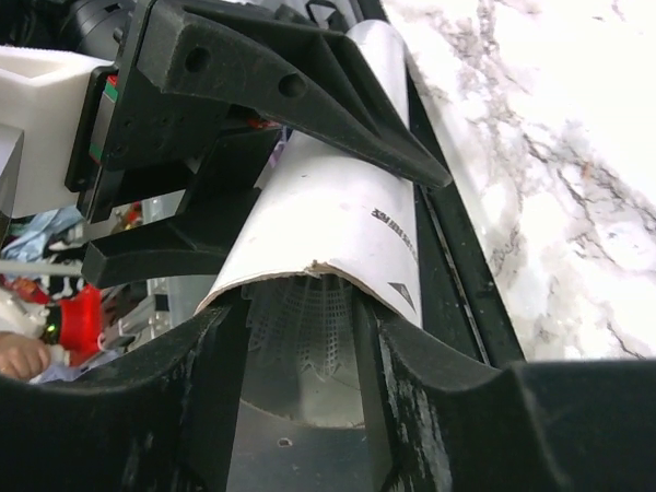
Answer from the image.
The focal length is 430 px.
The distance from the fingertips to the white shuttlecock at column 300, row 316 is 0.6 in.
